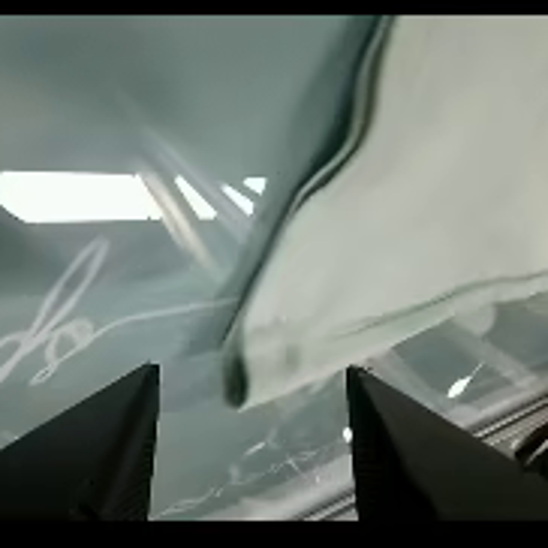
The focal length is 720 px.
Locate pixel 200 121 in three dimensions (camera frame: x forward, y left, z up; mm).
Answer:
(161, 16, 34)

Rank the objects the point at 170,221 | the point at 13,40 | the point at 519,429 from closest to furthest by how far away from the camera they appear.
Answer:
the point at 13,40 < the point at 170,221 < the point at 519,429

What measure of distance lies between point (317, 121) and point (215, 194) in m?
0.033

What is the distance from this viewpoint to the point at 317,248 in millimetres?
225

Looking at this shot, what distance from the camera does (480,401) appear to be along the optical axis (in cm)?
48.0

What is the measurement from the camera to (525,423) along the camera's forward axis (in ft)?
1.957

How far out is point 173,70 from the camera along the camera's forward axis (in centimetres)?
14.8

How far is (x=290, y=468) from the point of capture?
34.3 cm

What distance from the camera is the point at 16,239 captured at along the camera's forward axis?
0.152m

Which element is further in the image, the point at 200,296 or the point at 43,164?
the point at 200,296

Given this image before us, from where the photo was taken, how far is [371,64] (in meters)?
0.185

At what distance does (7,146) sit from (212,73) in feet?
0.150

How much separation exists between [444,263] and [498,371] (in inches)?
7.54

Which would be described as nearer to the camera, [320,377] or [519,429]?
[320,377]

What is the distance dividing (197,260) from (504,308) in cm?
23.7

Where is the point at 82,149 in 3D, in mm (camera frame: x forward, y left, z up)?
(147, 39, 25)

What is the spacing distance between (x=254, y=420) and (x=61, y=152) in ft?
0.539

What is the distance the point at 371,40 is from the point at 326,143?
0.029 metres

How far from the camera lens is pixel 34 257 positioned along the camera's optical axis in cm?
15.8

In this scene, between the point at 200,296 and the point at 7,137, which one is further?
the point at 200,296

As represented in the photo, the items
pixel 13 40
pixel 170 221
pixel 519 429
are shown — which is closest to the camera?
pixel 13 40

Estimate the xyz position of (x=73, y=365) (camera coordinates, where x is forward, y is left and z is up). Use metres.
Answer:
(0.192, 0.053, -0.025)

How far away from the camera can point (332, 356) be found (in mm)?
286
